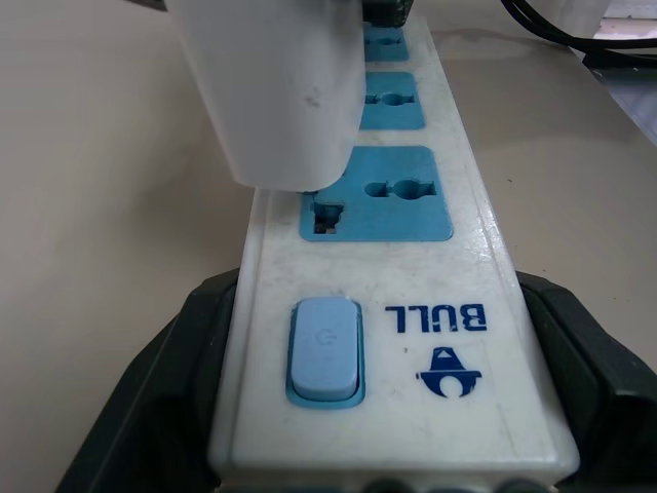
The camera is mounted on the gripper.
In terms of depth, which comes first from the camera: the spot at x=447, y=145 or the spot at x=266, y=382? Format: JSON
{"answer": "spot at x=266, y=382"}

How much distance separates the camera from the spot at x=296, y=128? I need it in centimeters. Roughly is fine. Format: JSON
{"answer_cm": 6}

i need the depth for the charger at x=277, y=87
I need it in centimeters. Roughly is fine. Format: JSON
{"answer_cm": 6}

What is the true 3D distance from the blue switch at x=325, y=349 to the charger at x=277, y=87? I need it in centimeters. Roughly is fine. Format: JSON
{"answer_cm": 4}

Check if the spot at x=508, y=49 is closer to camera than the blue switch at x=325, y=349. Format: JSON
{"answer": false}

